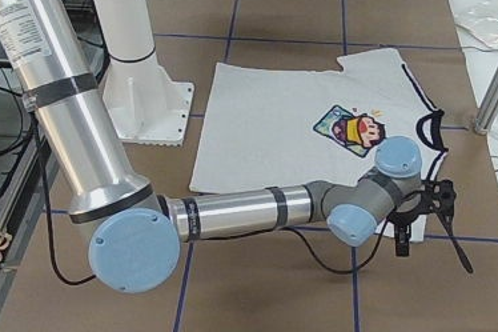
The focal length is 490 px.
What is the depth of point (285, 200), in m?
0.891
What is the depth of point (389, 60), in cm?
163.5
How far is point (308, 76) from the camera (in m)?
1.592
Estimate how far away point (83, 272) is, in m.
1.169
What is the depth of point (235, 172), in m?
1.345
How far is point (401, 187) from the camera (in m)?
0.822
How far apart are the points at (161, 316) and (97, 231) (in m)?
0.518
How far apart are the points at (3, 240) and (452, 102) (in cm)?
190.1
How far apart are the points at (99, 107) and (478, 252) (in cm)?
95.9
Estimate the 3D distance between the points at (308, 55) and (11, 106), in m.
1.762
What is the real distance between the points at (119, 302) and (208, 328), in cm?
21.7
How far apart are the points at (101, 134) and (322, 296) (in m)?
0.674
